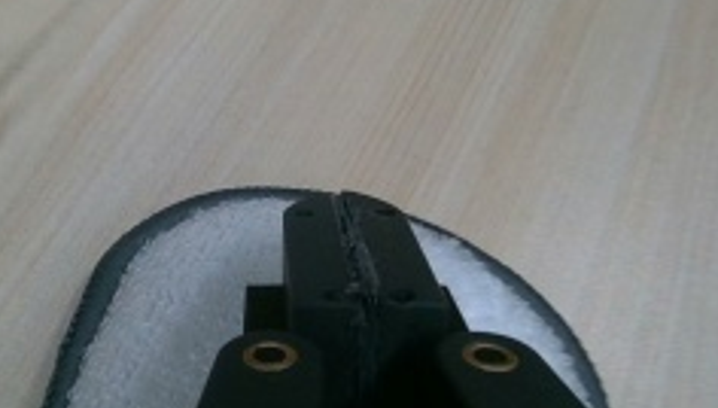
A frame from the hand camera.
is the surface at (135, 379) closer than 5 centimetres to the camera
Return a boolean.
False

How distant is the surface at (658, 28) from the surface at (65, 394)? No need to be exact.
17 centimetres

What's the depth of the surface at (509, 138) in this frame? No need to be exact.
16 centimetres

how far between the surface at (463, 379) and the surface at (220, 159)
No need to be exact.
9 centimetres

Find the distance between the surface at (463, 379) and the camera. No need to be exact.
7 centimetres

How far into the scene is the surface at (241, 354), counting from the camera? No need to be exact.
7 centimetres

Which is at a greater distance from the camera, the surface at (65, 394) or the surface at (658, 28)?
The surface at (658, 28)

